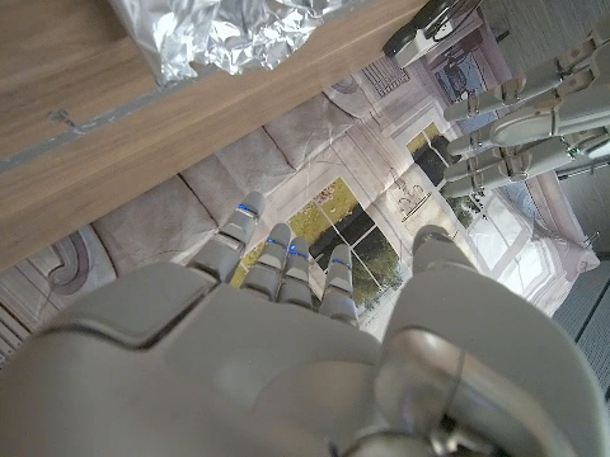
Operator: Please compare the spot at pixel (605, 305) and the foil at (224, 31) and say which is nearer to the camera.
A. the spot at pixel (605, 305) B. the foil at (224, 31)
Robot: B
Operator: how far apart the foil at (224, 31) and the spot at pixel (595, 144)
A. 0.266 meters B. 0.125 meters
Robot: A
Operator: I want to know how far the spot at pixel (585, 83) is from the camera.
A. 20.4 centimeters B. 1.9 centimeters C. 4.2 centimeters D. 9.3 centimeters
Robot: A
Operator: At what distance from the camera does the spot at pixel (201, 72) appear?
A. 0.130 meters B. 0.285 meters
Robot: B
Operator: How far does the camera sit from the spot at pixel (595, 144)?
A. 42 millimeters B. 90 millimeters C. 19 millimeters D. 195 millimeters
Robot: D
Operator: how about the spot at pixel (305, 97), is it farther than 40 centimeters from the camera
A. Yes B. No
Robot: A
